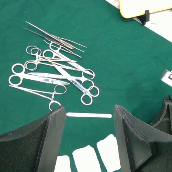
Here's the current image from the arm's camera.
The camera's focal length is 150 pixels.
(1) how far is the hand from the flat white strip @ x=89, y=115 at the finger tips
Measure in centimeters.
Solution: 20.0 centimeters
